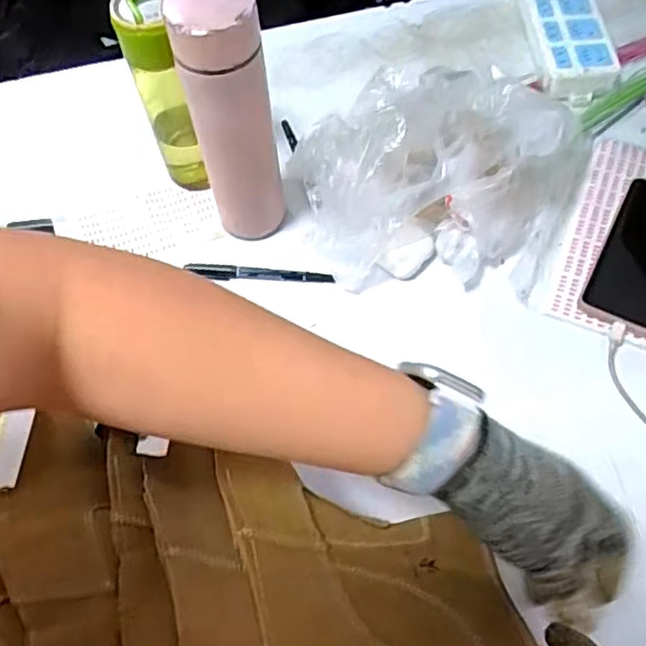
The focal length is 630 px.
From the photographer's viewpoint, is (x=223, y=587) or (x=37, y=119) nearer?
(x=223, y=587)

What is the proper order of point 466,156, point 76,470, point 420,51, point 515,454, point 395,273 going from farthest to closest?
point 420,51 → point 395,273 → point 466,156 → point 76,470 → point 515,454

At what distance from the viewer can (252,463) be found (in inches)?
15.53

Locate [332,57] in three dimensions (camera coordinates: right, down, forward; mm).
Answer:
(11, -320, 765)

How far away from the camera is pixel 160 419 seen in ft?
0.943

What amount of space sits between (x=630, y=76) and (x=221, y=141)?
0.463 meters

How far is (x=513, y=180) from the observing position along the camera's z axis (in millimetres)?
552

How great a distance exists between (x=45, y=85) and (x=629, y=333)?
70.3 centimetres

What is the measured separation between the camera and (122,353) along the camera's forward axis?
0.868 ft

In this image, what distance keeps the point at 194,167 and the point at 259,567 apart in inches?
17.22

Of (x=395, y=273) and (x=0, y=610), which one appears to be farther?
(x=395, y=273)

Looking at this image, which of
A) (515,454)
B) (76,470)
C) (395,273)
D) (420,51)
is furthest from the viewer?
(420,51)

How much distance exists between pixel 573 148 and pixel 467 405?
42.8 cm

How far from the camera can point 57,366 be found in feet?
0.873

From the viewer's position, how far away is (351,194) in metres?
0.541

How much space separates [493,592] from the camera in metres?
0.364

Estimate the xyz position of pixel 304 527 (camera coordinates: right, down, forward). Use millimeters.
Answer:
(-11, 120, 371)

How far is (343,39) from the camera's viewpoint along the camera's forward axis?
2.519ft

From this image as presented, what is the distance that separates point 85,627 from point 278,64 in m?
0.632

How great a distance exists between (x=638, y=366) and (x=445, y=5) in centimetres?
52.4

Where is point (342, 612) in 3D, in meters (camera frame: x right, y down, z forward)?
(0.011, 0.156, 0.340)

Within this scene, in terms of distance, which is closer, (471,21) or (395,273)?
(395,273)

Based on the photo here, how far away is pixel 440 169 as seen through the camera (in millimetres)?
521
